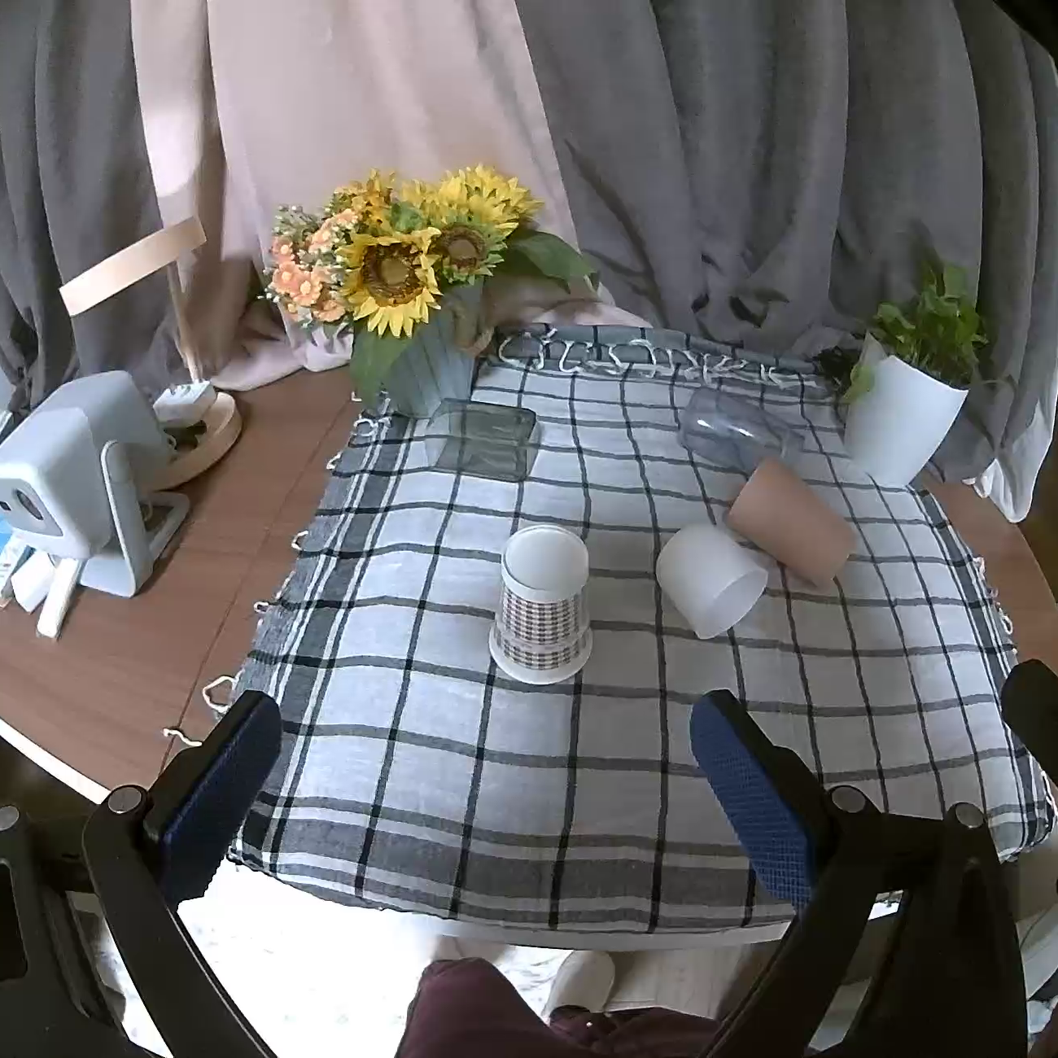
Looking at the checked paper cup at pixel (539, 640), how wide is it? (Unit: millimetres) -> 50
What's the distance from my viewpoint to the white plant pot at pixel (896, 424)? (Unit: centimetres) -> 38.7
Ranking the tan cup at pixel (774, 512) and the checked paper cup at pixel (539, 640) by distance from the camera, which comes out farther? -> tan cup
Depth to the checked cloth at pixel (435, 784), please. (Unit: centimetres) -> 28.6
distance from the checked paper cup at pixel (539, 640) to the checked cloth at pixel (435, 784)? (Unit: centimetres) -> 11.1
